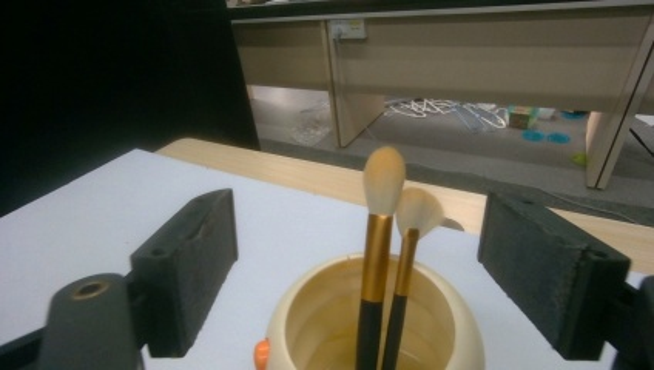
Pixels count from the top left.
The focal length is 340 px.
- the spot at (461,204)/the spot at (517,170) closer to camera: the spot at (461,204)
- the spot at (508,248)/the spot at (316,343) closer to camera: the spot at (508,248)
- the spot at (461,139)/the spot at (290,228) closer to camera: the spot at (290,228)
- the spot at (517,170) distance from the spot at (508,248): 164.4 centimeters
